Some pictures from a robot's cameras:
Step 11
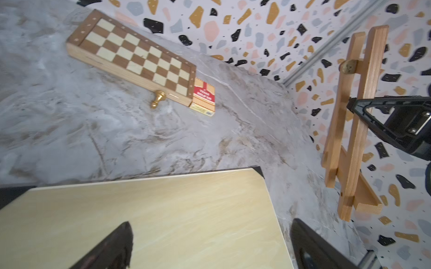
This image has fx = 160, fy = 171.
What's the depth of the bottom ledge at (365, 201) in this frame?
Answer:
About 24.3cm
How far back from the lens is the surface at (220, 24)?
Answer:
About 51.0cm
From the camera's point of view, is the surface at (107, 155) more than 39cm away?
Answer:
No
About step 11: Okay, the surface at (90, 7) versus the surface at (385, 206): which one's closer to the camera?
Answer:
The surface at (90, 7)
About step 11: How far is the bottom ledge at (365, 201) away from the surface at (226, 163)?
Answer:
About 24.6cm
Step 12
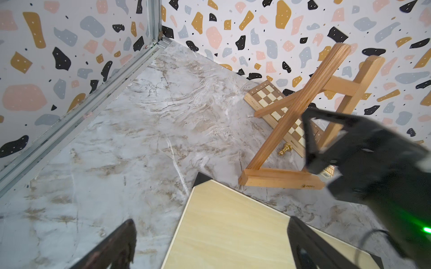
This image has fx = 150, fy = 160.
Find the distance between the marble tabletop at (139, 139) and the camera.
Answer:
About 32.0cm
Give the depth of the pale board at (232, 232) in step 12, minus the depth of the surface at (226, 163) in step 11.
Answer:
-8.9cm
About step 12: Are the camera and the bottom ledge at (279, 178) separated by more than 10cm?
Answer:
Yes
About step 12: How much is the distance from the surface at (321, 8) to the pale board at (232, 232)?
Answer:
About 53.6cm
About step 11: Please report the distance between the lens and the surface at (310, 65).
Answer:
About 75.0cm
